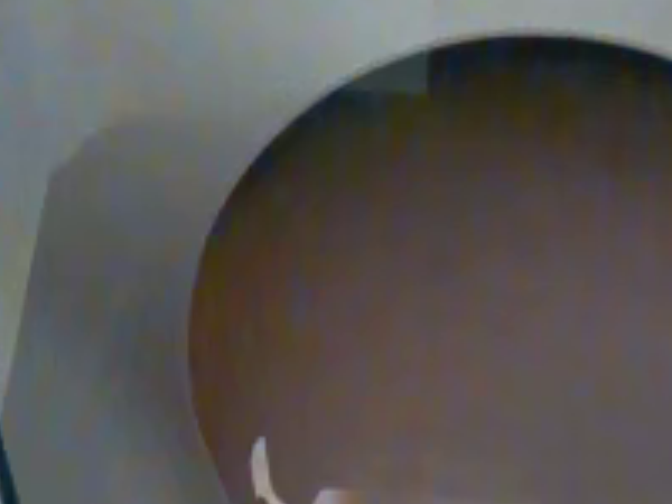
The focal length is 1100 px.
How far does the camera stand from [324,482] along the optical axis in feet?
0.251

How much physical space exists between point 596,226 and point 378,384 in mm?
18

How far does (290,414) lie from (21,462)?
0.063 feet

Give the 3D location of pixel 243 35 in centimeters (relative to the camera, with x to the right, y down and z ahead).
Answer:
(-0.5, -1.2, 6.7)

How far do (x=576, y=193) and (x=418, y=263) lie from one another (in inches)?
0.43

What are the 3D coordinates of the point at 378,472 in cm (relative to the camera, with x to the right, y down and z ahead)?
(0.3, 1.5, 7.6)

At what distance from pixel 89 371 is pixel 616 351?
0.035 m

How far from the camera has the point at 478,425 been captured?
0.073 m

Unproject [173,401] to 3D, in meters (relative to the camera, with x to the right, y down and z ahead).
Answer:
(-0.011, 0.010, 0.076)

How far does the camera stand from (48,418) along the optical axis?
78mm

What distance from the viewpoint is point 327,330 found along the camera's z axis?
0.238ft

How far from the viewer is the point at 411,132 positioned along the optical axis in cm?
6.7

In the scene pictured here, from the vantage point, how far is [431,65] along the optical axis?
6.5 centimetres

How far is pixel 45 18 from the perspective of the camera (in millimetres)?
69

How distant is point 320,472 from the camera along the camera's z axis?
7.6 centimetres

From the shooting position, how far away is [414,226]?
69 mm
